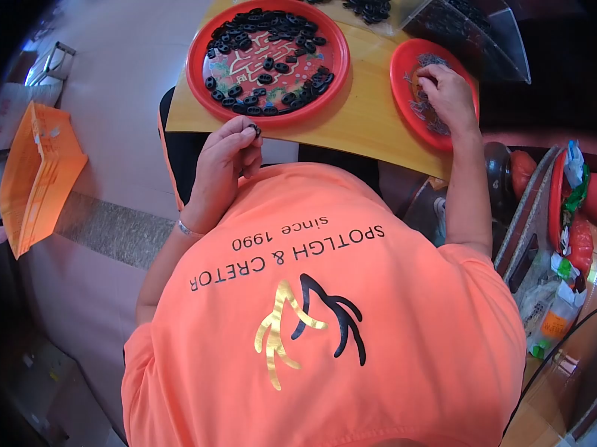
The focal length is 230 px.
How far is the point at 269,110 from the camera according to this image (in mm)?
305

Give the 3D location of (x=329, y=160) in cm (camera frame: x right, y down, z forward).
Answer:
(6.4, -13.6, 47.3)

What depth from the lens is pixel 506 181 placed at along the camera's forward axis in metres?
0.609

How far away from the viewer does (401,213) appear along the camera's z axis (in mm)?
988

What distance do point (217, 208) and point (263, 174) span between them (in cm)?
9.1

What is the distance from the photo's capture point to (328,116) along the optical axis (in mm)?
326

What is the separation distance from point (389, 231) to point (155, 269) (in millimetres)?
306

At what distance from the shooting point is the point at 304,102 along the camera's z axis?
308 millimetres

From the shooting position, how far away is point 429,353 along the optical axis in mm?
120

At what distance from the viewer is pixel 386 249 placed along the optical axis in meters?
0.179

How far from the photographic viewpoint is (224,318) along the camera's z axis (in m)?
0.154

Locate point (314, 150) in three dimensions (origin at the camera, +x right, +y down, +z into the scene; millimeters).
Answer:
(34, -162, 488)

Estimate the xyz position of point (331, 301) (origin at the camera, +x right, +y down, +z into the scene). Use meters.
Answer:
(0.023, 0.056, 0.156)

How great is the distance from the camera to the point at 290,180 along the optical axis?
0.909ft
